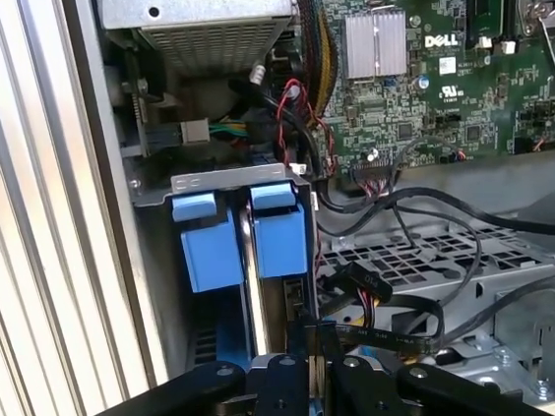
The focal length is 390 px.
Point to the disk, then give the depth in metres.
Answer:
[281, 241], 0.159 metres

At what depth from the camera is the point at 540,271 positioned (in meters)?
0.253

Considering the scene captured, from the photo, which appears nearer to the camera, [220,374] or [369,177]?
[220,374]

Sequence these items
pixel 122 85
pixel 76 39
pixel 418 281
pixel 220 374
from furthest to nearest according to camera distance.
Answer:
pixel 418 281, pixel 122 85, pixel 76 39, pixel 220 374

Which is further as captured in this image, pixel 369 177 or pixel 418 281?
pixel 369 177

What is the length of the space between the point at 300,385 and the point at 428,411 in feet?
0.099

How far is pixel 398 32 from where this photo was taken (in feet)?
0.907

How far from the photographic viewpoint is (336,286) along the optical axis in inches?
6.84

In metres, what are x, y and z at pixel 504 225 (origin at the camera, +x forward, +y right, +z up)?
(0.301, 0.177, -0.014)

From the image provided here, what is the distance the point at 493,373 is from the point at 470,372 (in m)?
0.012

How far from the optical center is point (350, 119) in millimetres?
292

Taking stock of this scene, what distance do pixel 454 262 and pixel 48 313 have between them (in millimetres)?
303

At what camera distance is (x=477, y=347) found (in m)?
0.247

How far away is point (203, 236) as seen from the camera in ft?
0.502

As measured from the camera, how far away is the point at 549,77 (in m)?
0.314

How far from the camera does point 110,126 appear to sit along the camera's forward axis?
128mm

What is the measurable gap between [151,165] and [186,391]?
0.361 ft

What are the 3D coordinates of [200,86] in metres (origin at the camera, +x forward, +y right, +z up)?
(0.275, -0.054, 0.086)
